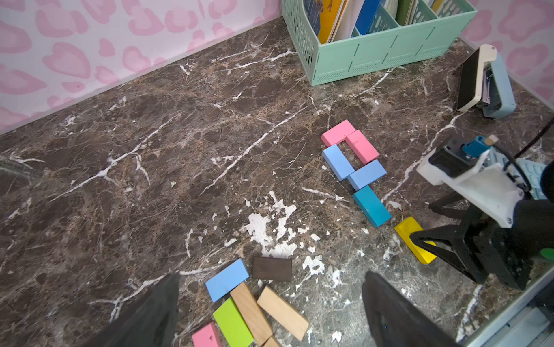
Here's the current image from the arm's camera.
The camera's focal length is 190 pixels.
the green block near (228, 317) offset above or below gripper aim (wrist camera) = Down: 8 in
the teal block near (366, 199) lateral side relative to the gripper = Right
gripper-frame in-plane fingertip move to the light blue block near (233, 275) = Left: 2 in; down: 7 in
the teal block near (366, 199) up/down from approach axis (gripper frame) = Down: 4 in
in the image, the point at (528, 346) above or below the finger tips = Below
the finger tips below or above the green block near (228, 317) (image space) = Above
